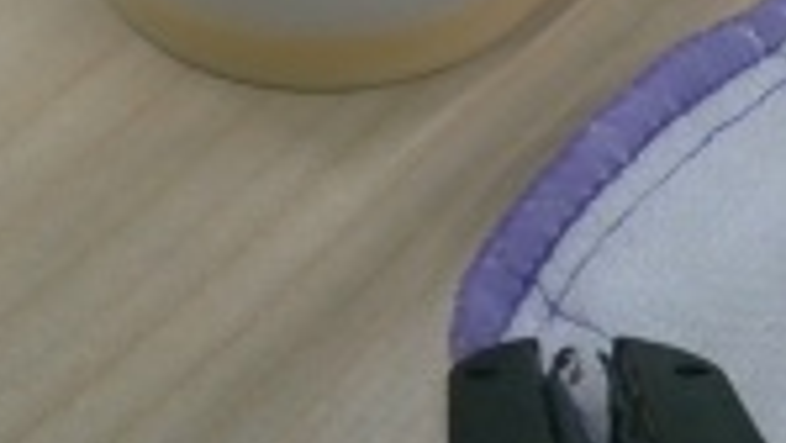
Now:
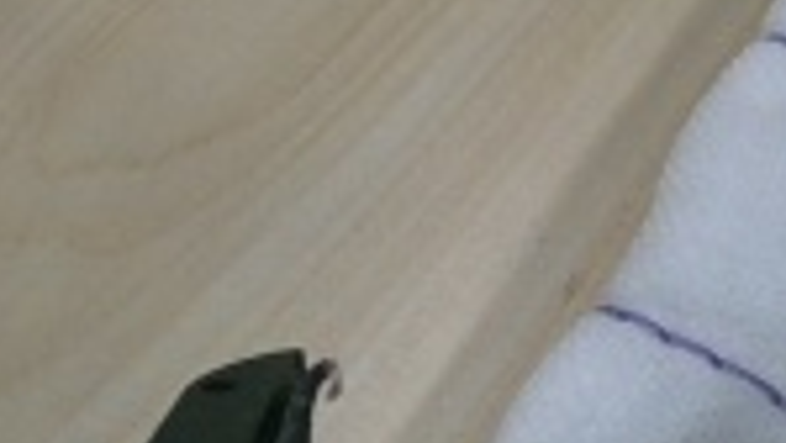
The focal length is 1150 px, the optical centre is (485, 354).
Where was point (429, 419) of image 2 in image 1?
out of view
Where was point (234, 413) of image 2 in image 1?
on the gripper
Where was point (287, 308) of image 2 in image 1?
out of view
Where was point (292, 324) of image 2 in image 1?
out of view
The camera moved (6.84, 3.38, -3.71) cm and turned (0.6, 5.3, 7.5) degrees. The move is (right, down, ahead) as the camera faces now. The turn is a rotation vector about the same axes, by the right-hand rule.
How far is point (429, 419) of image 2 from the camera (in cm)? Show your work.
Same point in image 1: out of view, so can't triangulate
Estimated depth ~ 14.2 cm
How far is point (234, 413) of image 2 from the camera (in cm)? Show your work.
Same point in image 1: it moves with the camera, so can't triangulate
Estimated depth ~ 8.7 cm
